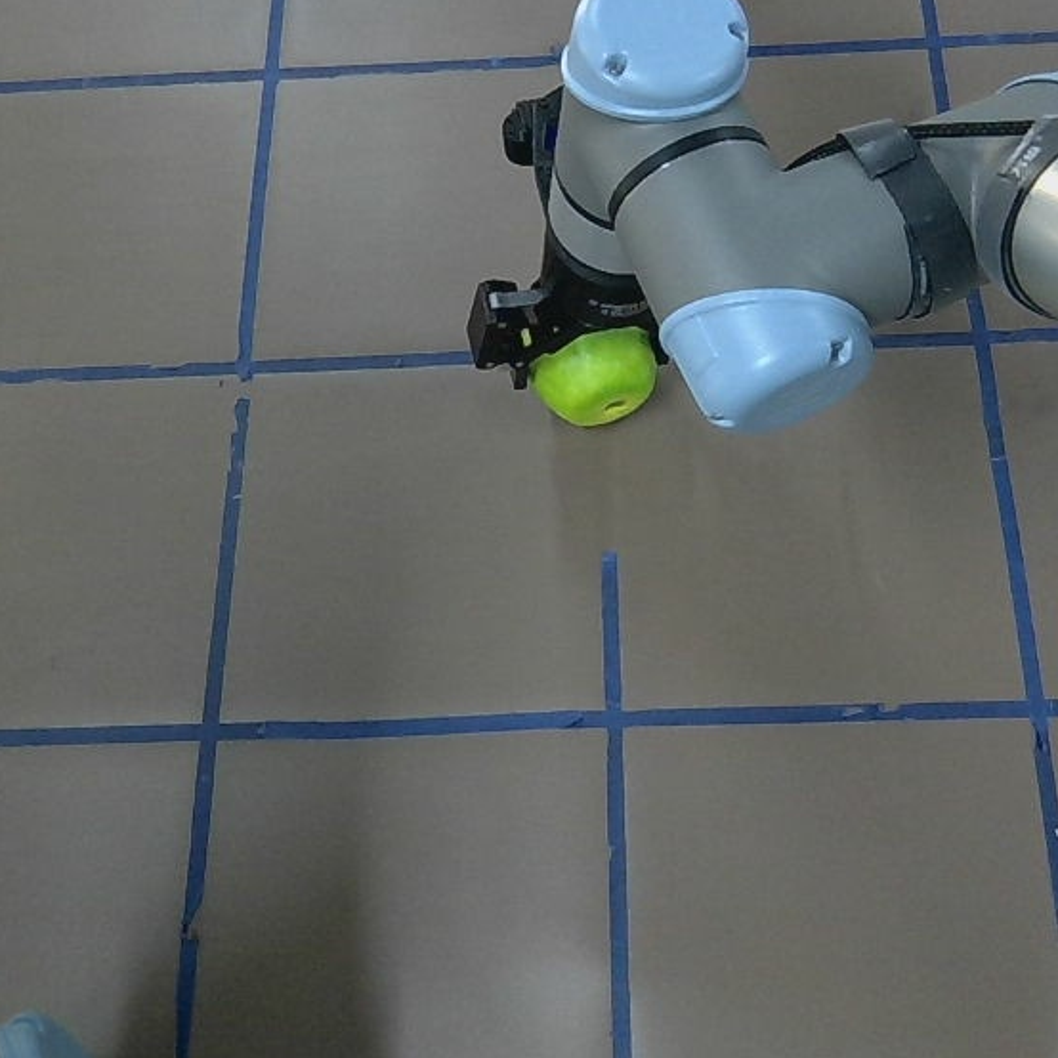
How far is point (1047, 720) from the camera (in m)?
0.773
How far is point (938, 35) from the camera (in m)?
0.982
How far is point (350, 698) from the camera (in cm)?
80.0
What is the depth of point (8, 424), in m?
0.891
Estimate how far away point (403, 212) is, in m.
0.941
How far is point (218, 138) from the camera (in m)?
0.978
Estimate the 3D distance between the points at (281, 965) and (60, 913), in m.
0.133
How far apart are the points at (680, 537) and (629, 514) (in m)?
0.035
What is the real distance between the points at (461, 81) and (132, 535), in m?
0.398
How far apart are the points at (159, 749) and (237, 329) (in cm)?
27.8
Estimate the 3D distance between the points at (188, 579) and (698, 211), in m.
0.462
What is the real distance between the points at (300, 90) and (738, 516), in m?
0.455
